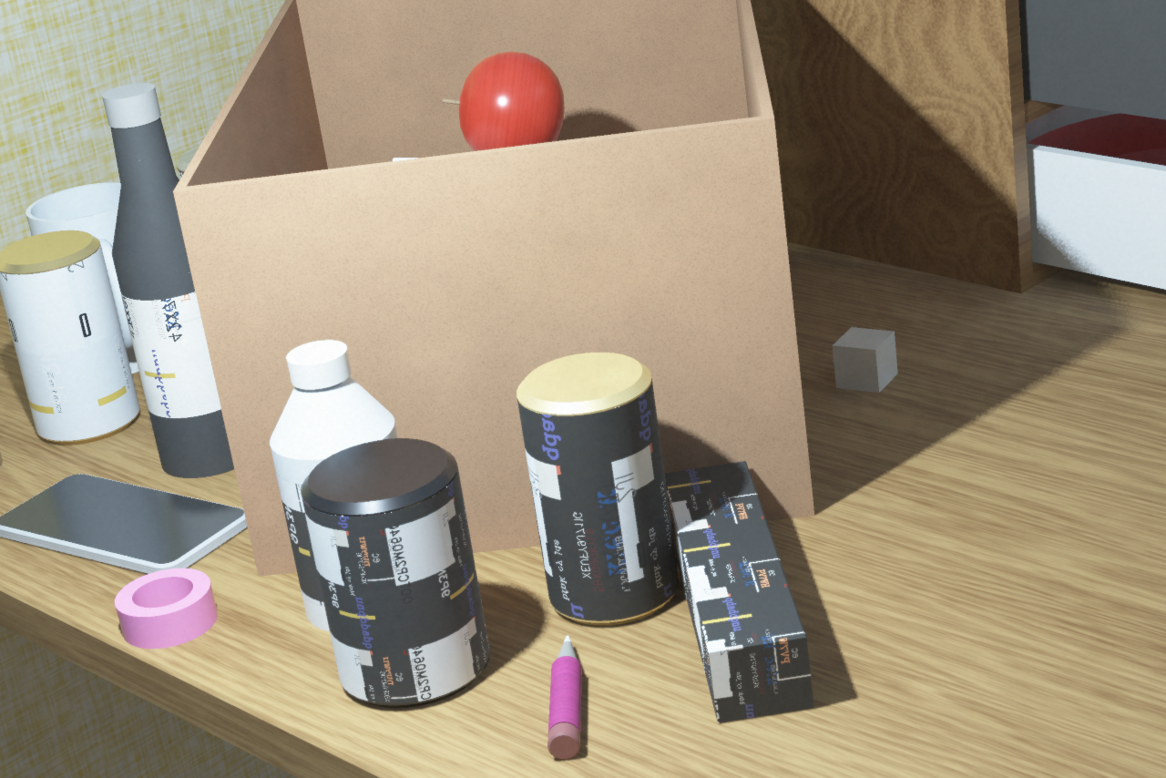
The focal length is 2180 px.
the bottle at (162, 292) vs pixel (378, 529), which is further away
Reply in plain English.
The more distant is the bottle at (162, 292).
How far is pixel (935, 639) to the can at (396, 571)? Reply in plain English.
Just about 25.5 centimeters.
Is the box at (738, 595) less than 200 centimeters out from the lens? True or false?
True.
